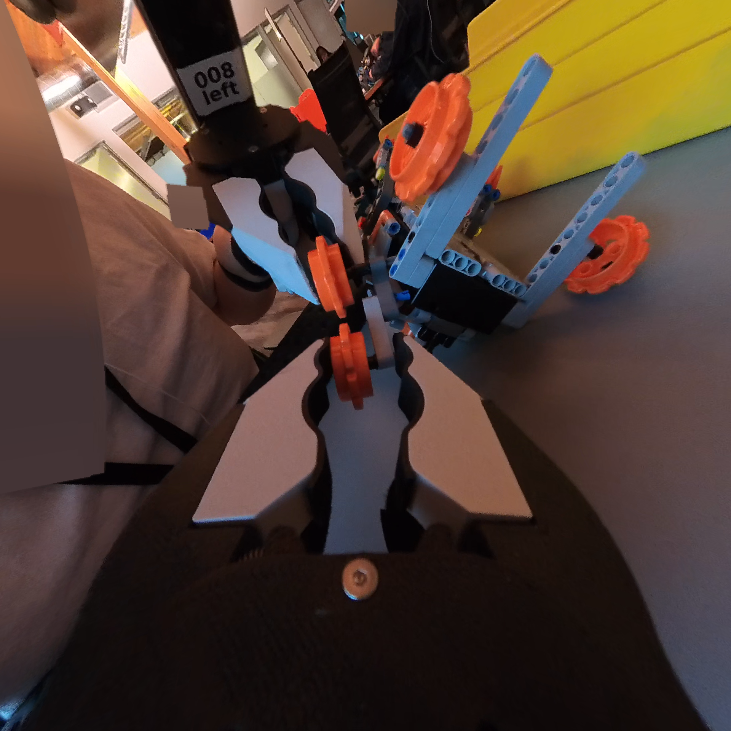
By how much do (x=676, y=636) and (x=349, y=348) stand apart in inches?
5.11

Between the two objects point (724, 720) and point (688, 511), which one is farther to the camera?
point (688, 511)

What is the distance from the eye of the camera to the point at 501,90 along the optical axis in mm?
200

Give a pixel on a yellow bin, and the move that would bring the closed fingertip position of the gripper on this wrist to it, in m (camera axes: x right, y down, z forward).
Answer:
[593, 79], offset (0.135, -0.154, 0.026)

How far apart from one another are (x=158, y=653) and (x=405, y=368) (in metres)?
0.09

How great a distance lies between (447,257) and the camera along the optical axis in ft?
0.47

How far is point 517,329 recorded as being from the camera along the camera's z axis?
18.0 centimetres

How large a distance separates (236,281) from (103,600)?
33.7cm

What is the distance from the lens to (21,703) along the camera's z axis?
20.6cm

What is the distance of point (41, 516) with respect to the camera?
20.5cm

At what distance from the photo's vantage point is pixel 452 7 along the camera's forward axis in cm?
242.5

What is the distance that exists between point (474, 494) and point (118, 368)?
29.6cm

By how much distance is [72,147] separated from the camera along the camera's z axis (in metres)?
3.88

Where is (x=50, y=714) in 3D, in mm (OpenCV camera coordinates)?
(-42, 46, 41)

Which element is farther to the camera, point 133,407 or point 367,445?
point 133,407

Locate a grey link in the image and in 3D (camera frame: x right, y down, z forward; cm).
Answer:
(379,336), at (0.7, -1.3, 14.2)

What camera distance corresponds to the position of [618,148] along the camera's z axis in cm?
20.4

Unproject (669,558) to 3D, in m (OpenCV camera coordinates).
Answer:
(0.093, 0.059, 0.094)

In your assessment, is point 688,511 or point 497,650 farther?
point 688,511
